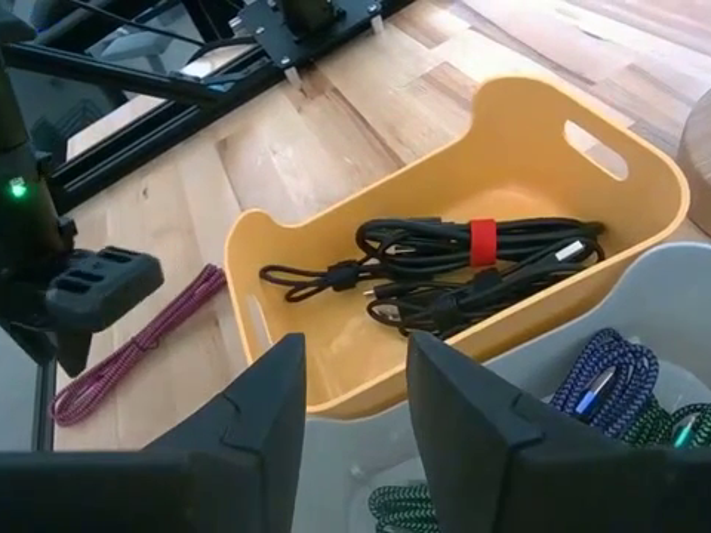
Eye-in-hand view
Say which is more distant from the camera: the yellow bin near (240, 253) or pixel (693, 280).
Answer: The yellow bin near (240, 253), I'd say.
From the camera, how far is pixel (459, 22), in cm? A rough figure will do.
Answer: Close to 48cm.
Estimate how far from the lens pixel (99, 246) is. Use cm. A rough figure will do.
Answer: Roughly 46cm from the viewpoint.
Quick check: how far is pixel (99, 246) from the yellow bin near (240, 253), in cm? A rough figure will do.
Answer: The distance is about 26cm.
Give the depth of pixel (338, 410) relative to the camera. Use cm. A rough figure will do.
Answer: Looks like 20cm.
Which one is farther, camera-wise: pixel (218, 54) or pixel (476, 246)?
Answer: That's pixel (218, 54).
Quick check: how far is pixel (197, 347) from pixel (459, 22), in cm? A rough figure will do.
Answer: That's roughly 39cm.
